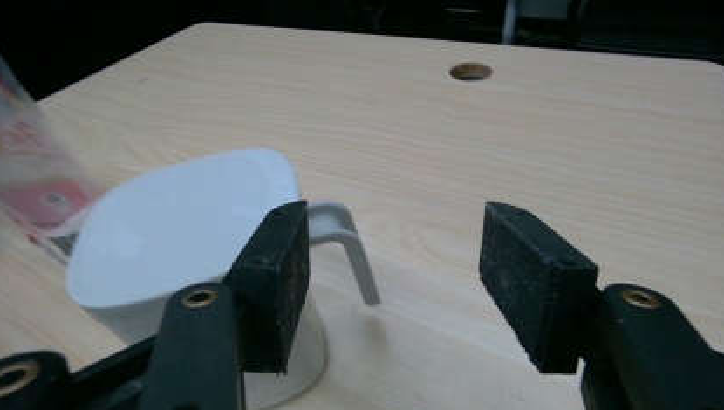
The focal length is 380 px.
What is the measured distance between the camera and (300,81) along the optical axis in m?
0.481

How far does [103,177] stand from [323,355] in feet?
1.018

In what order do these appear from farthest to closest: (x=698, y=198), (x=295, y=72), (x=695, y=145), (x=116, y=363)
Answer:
(x=295, y=72) → (x=695, y=145) → (x=698, y=198) → (x=116, y=363)

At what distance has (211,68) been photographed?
0.546m

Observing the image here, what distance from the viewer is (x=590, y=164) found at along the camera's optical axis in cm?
30.8

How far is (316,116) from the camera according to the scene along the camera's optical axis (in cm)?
41.5

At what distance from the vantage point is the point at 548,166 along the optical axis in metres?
0.313

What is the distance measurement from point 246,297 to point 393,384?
0.160m

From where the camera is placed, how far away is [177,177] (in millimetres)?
178

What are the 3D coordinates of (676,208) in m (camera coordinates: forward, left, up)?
(0.266, -0.223, -0.002)

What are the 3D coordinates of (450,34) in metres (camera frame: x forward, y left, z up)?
(1.989, -0.470, 0.902)

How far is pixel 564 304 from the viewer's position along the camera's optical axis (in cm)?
7.1

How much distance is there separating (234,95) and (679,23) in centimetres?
107.8

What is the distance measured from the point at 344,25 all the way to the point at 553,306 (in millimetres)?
1740

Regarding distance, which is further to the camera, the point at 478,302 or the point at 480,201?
the point at 480,201

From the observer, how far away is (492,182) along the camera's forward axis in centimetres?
30.7

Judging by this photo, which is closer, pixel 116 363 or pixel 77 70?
pixel 116 363

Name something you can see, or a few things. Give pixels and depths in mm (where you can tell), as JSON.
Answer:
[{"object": "cup", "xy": [177, 232], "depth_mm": 152}, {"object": "thin handle", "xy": [349, 246]}]
